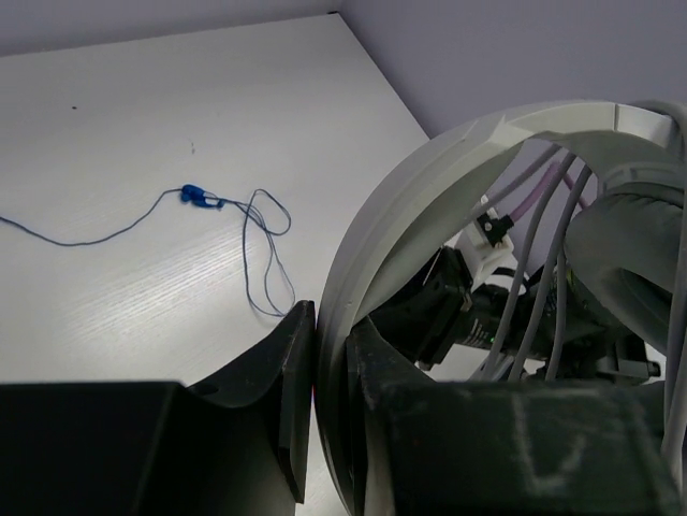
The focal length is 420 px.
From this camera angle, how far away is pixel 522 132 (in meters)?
0.114

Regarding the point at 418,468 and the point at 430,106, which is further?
the point at 430,106

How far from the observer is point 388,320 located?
35.3 cm

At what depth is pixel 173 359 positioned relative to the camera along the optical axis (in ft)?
1.538

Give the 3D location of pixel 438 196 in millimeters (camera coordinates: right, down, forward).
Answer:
(25, -18, 113)

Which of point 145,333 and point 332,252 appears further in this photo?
point 332,252

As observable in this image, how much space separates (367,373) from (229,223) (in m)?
0.512

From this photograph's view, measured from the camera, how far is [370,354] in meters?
0.095

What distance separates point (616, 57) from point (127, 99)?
27.02 inches

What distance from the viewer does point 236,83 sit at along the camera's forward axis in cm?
66.0

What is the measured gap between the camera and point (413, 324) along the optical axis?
1.136 ft

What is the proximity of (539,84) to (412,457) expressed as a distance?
78.0cm

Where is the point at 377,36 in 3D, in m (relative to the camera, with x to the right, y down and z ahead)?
(0.061, -0.455, 0.835)

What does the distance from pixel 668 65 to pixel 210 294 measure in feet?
2.214

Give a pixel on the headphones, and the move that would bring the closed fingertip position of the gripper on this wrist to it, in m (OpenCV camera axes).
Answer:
(370, 253), offset (0.012, -0.019, -0.038)

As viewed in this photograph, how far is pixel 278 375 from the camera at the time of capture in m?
0.082

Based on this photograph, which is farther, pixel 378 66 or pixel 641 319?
pixel 378 66

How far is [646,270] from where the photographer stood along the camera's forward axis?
0.144 m
